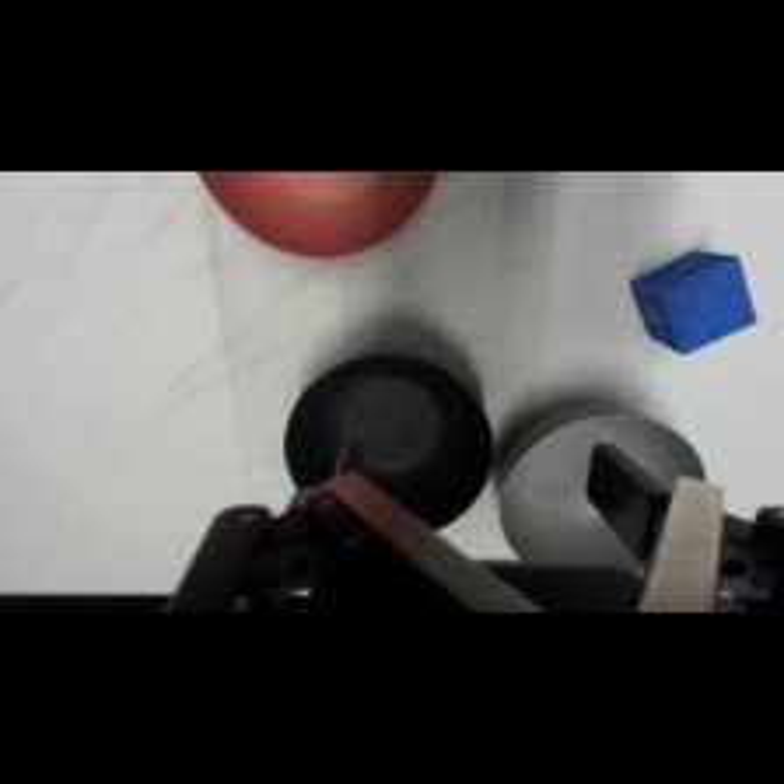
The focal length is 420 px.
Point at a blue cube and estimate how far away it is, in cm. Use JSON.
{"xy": [694, 299], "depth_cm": 30.7}
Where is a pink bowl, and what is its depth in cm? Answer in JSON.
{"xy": [316, 208], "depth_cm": 33.4}
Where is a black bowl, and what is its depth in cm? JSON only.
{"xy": [386, 439], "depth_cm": 41.0}
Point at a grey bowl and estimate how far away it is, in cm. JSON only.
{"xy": [568, 470], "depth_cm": 41.4}
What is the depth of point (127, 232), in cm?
35.3
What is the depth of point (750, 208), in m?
0.33
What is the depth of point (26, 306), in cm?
37.8
